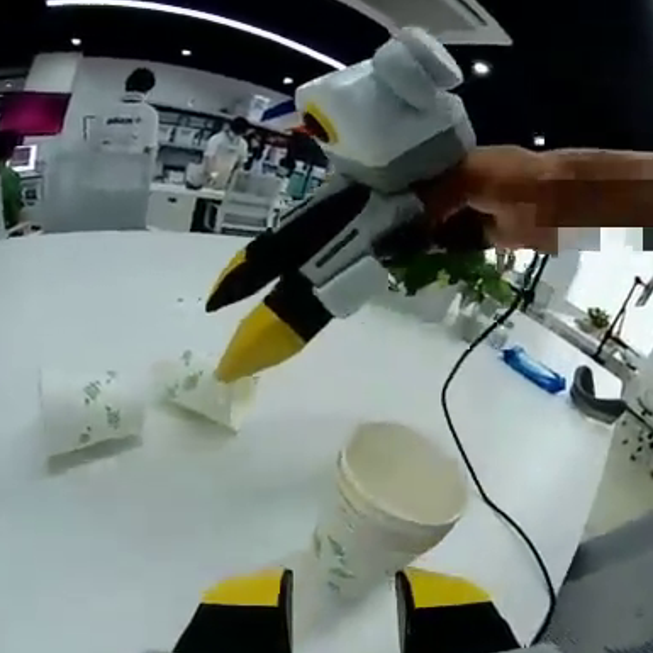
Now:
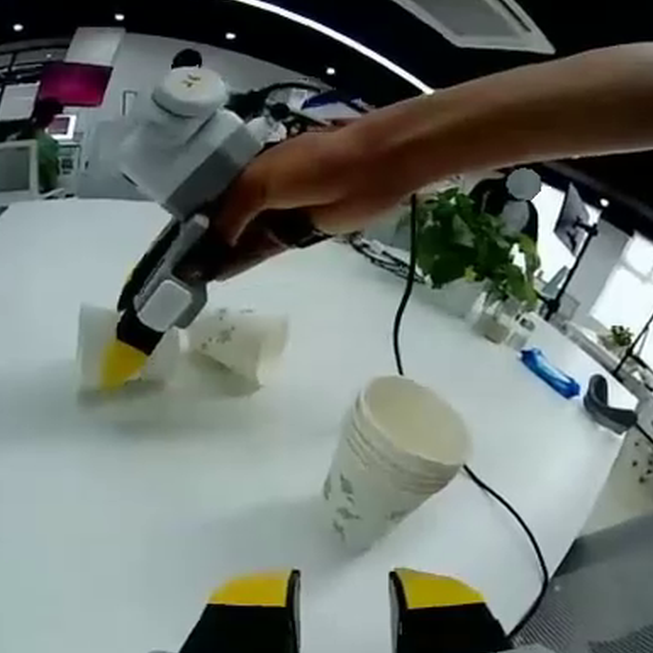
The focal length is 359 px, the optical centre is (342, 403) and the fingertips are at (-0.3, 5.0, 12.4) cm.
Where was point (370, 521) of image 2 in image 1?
[364, 578]
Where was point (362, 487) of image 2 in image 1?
[353, 549]
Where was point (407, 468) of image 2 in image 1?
[401, 531]
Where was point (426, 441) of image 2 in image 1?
[419, 502]
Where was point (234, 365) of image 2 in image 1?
[206, 411]
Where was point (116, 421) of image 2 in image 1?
[90, 481]
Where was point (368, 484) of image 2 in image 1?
[360, 546]
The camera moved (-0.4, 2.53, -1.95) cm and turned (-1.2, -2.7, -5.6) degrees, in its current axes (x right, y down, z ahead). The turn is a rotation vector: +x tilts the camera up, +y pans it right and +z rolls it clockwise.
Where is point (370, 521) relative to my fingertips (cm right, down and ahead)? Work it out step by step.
In image 1: (364, 578)
Lens distortion: too large to triangulate
Depth by eye ≈ 21.3 cm
Right of the camera ≈ 1.7 cm
Down from the camera ≈ 7.3 cm
From the fingertips = (right, down, depth) - fingertips = (1.7, 7.3, 21.3) - (-0.3, 5.0, 12.4) = (2.0, 2.3, 8.9) cm
If I closed now, would that point be between the fingertips? no
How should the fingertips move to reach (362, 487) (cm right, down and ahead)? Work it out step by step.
In image 1: (353, 549)
Lens distortion: too large to triangulate
Depth by eye ≈ 19.8 cm
Right of the camera = (x - centre x) * depth / focal length = (362 - 342) * 19.8 / 359 = 1.1 cm
Down from the camera = (y - centre y) * depth / focal length = (487 - 403) * 19.8 / 359 = 4.6 cm
From the fingertips = (right, down, depth) - fingertips = (1.1, 4.6, 19.8) - (-0.3, 5.0, 12.4) = (1.4, -0.4, 7.4) cm
If I closed now, would that point be between the fingertips? no
